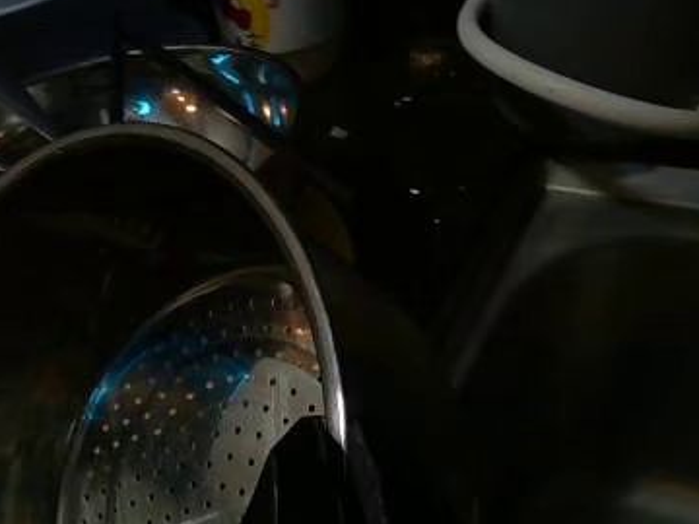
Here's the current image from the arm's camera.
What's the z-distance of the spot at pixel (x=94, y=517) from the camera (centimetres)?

19.8cm

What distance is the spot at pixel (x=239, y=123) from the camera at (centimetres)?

30.5cm

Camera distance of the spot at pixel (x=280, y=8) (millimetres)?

457mm

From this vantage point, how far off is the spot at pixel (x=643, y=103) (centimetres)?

33.7cm

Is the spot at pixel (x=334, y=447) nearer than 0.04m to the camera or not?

nope

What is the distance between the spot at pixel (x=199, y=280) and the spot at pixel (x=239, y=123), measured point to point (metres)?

0.126m

